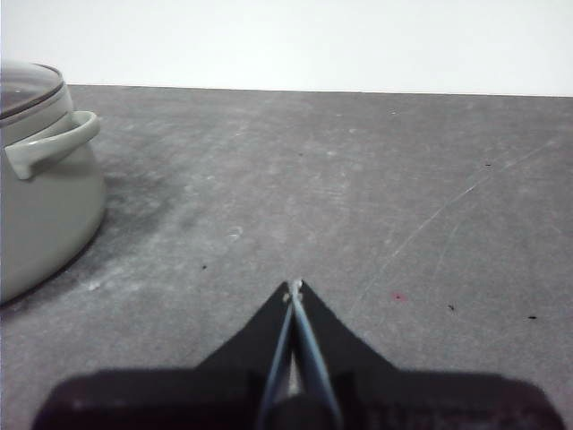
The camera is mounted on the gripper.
Operator: Do you think point [548, 139] or point [215, 29] is closer to the camera? Answer in JSON.
Robot: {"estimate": "point [548, 139]"}
Operator: For my depth test, please say which of point [298, 310] and point [67, 133] is the farther object. Answer in JSON.
Robot: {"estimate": "point [67, 133]"}
Operator: Estimate how far from the lens point [438, 116] is. Give it in cm. Answer in JSON.
Robot: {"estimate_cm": 61.7}
